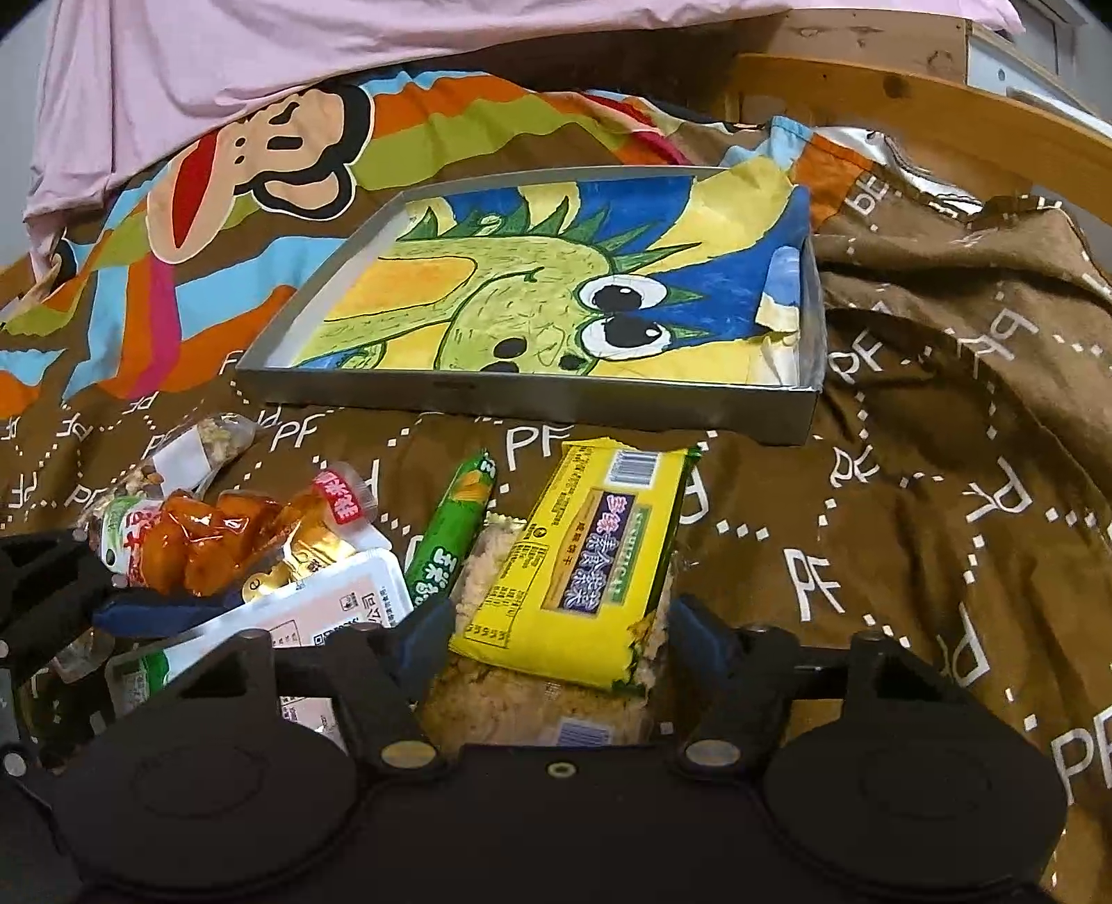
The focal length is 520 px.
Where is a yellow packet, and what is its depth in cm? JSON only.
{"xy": [565, 607], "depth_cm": 14.9}
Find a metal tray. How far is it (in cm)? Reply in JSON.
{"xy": [773, 416], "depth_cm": 20.3}
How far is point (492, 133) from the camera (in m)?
0.428
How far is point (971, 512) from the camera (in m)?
0.148
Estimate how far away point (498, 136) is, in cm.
42.6
